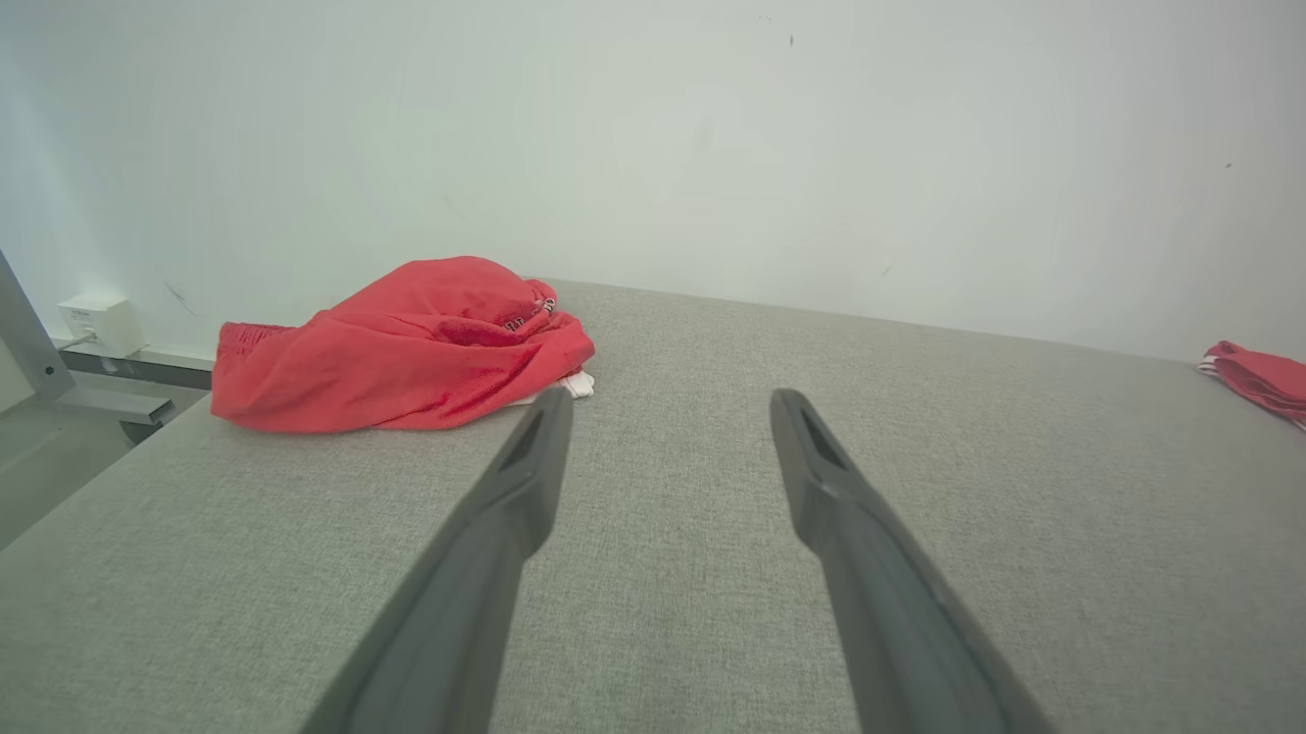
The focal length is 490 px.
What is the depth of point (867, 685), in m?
0.063
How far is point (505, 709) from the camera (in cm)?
17.5
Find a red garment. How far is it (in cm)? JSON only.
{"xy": [446, 343], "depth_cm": 29.3}
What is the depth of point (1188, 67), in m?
0.520
